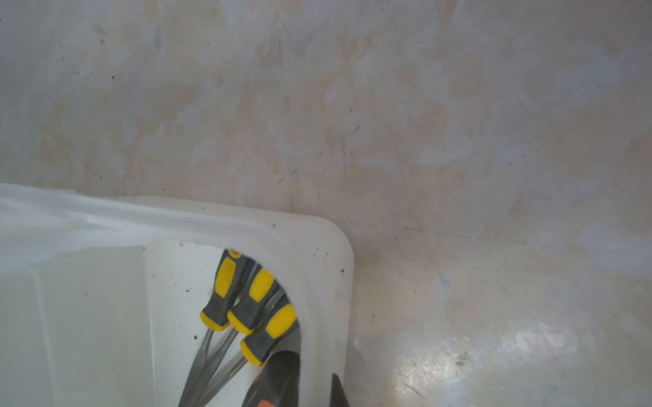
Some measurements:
**What is the depth value of pixel (462,236)? Tell me briefly.**
I'd estimate 117 mm.

**Calculate the distance from pixel (588,259) to pixel (462,236). Tell me briefly.**
I'd say 42 mm.

**Along the viewing direction, how far away is pixel (442,346)? Tell me briefly.**
I'd estimate 125 mm.

**How far away from the viewer does pixel (588,259) sit? Tell me briefly.**
Pixel (588,259) sits about 104 mm away.

**How far is pixel (363,192) to pixel (354,273)? Tell me briefly.**
I get 38 mm.

**what depth is pixel (456,328) at
Tell me briefly.**
It's 122 mm away.

**Given 300 mm, is pixel (354,273) nearer the camera than that?**
yes

**Distance of pixel (243,48) from the lens? Tell me briefly.**
Somewhere near 138 mm.

